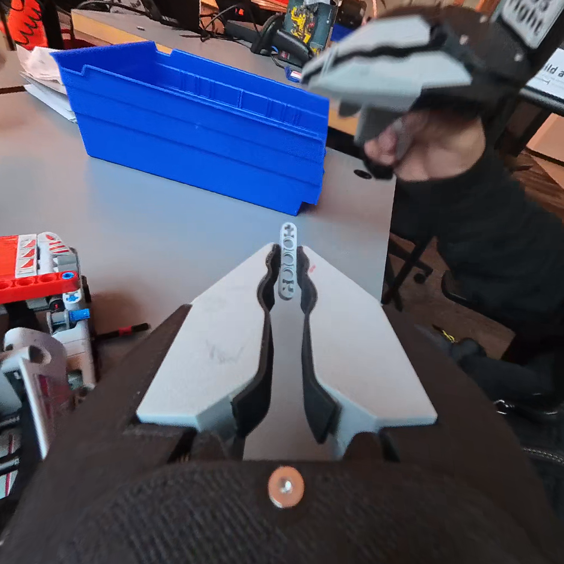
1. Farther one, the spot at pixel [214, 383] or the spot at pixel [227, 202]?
The spot at pixel [227, 202]
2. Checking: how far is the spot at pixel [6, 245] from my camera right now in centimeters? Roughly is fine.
16 cm
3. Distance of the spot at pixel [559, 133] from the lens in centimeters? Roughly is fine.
447 cm
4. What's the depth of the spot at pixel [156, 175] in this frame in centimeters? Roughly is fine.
37 cm
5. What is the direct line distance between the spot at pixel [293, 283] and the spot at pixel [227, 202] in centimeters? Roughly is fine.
27 cm
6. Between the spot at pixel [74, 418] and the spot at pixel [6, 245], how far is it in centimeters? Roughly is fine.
14 cm
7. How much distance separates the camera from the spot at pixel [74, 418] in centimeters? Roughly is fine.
7 cm
